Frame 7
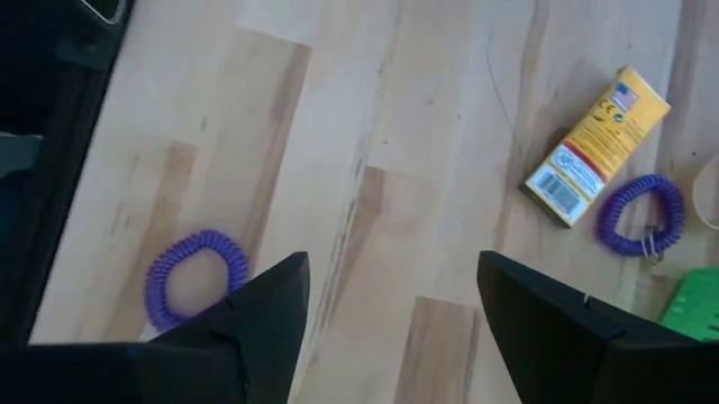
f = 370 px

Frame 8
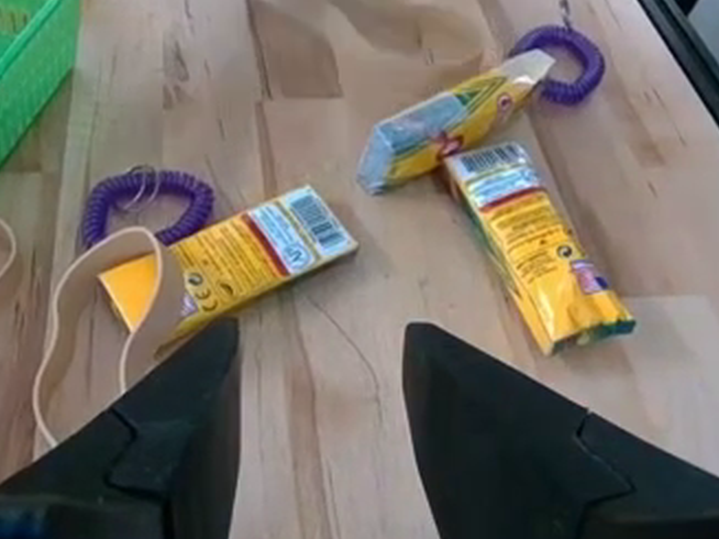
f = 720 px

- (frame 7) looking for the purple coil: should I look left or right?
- Left.
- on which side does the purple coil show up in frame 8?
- Left.
